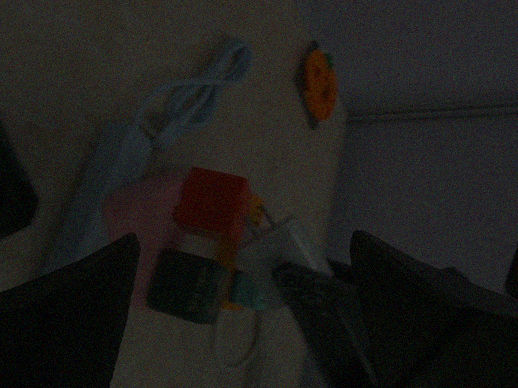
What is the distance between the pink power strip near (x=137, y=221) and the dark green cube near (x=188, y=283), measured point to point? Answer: 7.5 cm.
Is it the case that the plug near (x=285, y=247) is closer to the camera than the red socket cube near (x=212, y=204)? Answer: Yes.
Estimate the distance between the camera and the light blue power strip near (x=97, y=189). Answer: 27.6 cm.
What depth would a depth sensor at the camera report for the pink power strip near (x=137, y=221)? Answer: 27.6 cm.
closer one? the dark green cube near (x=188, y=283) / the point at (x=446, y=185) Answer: The dark green cube near (x=188, y=283).
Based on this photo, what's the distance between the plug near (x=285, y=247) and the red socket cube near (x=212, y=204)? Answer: 14.6 cm.
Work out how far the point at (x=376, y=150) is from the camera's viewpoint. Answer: 91.9 cm.
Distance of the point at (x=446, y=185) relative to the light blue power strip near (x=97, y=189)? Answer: 77.0 cm.
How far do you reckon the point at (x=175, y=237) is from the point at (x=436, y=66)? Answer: 67.2 cm.
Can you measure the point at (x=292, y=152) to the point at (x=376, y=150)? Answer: 35.7 cm.
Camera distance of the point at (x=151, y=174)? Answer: 36.6 cm.
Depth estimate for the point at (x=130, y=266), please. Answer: 13.2 cm.
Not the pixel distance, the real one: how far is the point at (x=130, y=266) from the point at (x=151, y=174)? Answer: 24.8 cm.
